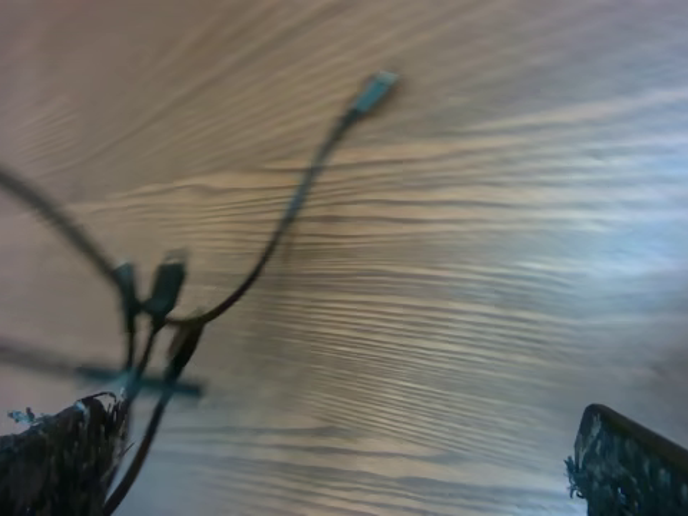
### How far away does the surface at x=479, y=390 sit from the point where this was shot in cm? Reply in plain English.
It's roughly 22.3 cm from the lens.

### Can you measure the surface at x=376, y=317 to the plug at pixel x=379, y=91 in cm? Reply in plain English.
Somewhere around 12.7 cm.

